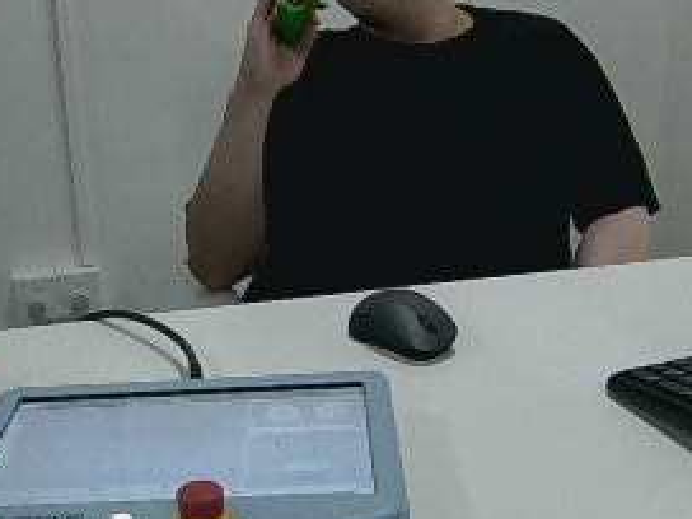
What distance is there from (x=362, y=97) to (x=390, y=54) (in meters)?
0.074

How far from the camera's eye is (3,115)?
7.361 ft

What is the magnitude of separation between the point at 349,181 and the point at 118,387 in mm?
666

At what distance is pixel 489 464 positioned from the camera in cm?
84.1

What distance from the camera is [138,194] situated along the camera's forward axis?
2365 millimetres

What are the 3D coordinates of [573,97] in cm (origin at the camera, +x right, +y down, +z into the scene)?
(29.6, -21.1, 156.3)

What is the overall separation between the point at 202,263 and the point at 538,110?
480 millimetres

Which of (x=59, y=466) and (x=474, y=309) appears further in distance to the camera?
(x=474, y=309)

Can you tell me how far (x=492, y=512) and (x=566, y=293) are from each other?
0.411 meters

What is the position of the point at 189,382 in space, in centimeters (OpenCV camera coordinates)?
(-12.0, 9.5, 89.3)

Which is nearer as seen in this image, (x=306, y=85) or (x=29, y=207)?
(x=306, y=85)

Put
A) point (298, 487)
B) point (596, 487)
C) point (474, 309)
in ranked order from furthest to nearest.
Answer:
point (474, 309) → point (596, 487) → point (298, 487)

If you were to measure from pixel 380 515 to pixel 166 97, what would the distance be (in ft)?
5.617

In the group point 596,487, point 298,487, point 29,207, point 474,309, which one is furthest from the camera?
point 29,207

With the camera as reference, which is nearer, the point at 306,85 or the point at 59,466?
the point at 59,466

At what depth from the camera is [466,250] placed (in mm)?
1526

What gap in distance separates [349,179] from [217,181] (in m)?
0.169

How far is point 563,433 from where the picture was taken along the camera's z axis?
2.902ft

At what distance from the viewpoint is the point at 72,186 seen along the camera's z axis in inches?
91.37

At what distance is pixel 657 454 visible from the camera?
0.854m

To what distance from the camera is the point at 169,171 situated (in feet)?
7.758

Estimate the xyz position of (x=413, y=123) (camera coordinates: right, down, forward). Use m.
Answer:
(0.085, -0.174, 1.516)

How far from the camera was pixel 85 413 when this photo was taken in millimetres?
857
